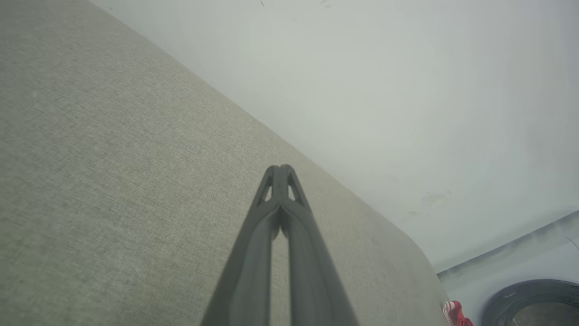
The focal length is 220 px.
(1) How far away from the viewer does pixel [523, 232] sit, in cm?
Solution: 92.0
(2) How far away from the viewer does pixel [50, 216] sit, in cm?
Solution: 13.8
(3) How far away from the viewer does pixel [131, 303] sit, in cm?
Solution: 14.0
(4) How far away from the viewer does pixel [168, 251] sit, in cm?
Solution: 17.4
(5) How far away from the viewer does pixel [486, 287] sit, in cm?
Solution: 95.6
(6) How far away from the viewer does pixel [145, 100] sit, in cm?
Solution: 26.3
